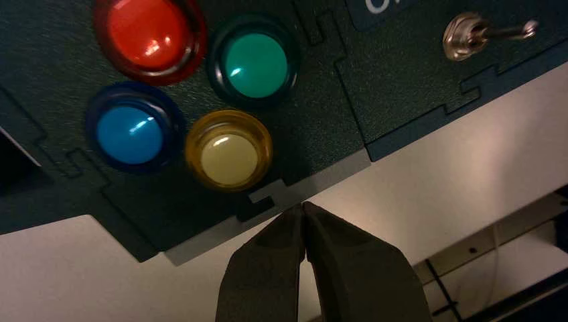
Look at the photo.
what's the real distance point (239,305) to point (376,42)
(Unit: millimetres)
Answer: 97 mm
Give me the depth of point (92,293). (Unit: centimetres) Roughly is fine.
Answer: 23 cm
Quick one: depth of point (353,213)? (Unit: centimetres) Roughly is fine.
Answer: 24 cm
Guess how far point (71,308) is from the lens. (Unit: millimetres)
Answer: 234 mm
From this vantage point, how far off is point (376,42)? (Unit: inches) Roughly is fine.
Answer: 4 in
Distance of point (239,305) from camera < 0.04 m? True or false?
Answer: false
